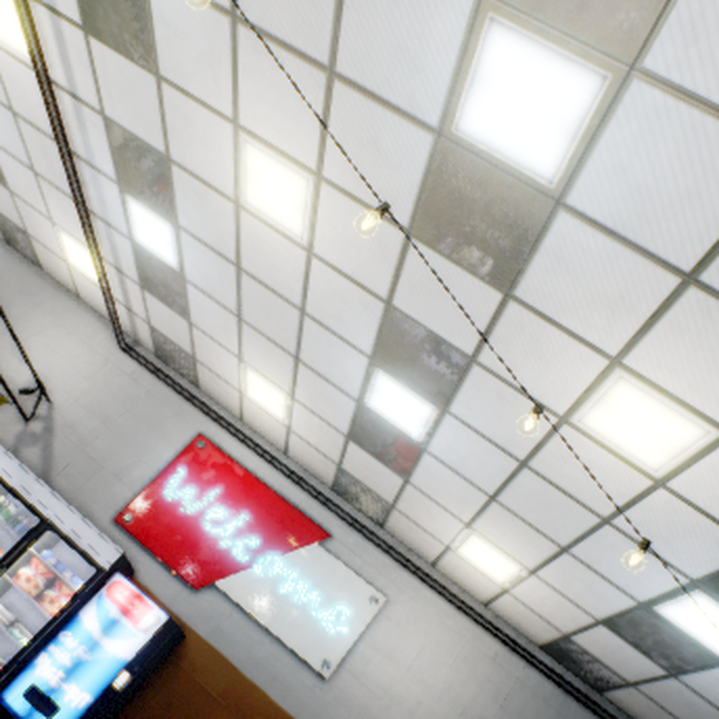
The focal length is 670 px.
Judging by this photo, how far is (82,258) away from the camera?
31.8 ft

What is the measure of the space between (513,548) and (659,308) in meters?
3.98

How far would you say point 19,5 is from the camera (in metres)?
6.11

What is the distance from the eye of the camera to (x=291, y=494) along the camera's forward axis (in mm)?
9615

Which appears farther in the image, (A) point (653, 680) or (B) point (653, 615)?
(A) point (653, 680)

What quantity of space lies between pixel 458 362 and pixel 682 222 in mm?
2322

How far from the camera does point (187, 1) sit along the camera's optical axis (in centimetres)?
520

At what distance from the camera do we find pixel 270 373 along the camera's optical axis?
27.6ft

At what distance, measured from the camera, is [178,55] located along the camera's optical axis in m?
5.64

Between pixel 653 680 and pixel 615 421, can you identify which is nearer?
pixel 615 421

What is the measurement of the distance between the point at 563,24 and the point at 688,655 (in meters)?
6.08

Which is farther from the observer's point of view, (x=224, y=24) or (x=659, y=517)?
(x=659, y=517)

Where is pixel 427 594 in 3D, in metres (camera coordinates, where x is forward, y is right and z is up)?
(9.11, 0.92, -3.30)

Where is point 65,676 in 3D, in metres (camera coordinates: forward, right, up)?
(7.02, -3.38, -3.64)

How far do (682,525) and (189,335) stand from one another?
20.9ft

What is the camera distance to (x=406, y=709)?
324 inches

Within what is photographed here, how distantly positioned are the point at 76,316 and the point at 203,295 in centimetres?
380

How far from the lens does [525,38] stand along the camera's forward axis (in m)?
3.92

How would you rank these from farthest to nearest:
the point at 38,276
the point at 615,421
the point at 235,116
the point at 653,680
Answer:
the point at 38,276 → the point at 653,680 → the point at 235,116 → the point at 615,421

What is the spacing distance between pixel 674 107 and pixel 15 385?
9.40 m

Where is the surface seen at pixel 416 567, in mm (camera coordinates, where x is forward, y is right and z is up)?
(9246, 779, -2959)

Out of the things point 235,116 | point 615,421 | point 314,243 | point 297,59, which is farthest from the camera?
point 314,243

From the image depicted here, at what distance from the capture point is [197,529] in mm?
9039
